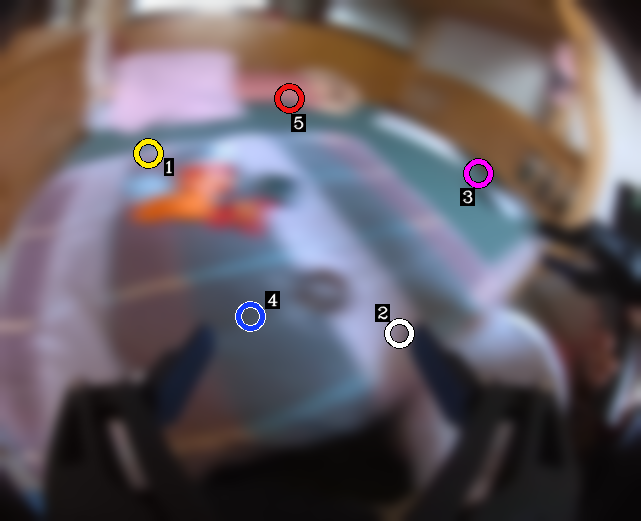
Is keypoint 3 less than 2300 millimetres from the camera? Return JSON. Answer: {"value": true}
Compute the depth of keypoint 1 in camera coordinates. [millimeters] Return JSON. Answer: {"value_mm": 491}
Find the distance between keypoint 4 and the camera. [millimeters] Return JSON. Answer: {"value_mm": 286}
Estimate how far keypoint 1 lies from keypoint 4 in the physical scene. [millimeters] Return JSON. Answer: {"value_mm": 525}
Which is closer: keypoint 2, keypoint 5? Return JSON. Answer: {"value": "keypoint 2"}
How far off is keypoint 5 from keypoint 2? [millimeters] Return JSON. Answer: {"value_mm": 1059}
